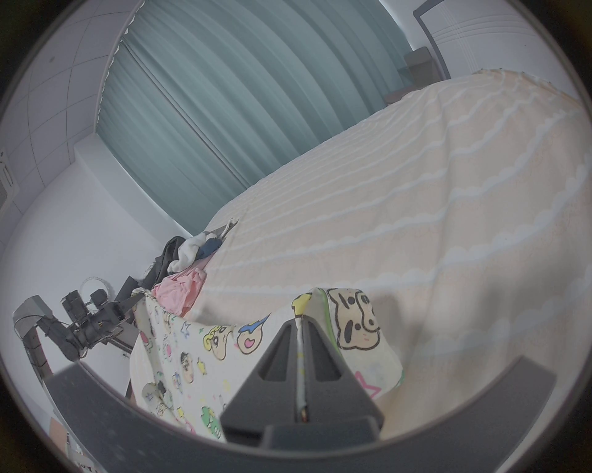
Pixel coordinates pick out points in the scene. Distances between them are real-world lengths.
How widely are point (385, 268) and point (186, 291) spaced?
1.814 ft

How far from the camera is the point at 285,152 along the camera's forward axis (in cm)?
122.0

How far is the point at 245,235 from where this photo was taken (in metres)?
0.535

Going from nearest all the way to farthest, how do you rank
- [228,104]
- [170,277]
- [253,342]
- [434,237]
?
[253,342] → [434,237] → [170,277] → [228,104]

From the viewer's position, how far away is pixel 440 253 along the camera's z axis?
5.06 inches

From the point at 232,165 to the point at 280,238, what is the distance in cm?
133.5

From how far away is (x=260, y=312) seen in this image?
0.245 metres

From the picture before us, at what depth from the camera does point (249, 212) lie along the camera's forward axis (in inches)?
27.65

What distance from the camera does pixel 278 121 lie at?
1043mm

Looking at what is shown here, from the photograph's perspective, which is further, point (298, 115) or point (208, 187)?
point (208, 187)

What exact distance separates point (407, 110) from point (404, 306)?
1.755 ft

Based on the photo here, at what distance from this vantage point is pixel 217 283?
419 millimetres

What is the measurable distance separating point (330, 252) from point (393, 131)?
0.403 metres

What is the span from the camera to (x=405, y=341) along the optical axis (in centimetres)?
10.8

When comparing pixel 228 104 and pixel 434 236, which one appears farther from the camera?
pixel 228 104

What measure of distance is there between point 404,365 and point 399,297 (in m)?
0.065

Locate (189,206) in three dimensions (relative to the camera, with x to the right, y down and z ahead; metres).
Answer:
(-1.432, -0.403, 1.888)

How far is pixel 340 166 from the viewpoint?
44.8 cm

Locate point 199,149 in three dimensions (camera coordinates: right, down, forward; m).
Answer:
(-0.935, -0.848, 1.289)

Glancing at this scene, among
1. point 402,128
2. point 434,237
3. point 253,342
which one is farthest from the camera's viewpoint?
point 402,128

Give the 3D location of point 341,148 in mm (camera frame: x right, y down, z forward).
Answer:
(179, -345, 564)

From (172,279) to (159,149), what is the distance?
5.799ft
